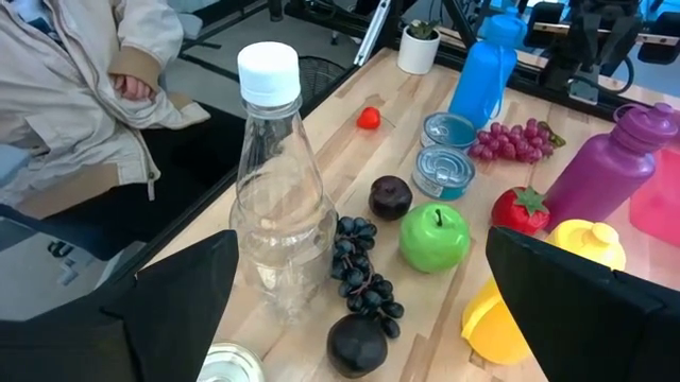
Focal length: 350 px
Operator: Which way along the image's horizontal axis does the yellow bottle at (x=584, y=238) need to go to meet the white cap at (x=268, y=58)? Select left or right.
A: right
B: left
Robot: B
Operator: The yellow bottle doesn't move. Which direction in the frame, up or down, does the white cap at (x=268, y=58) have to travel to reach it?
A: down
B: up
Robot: A
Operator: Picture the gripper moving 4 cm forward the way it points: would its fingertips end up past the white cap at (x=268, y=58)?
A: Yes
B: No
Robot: B
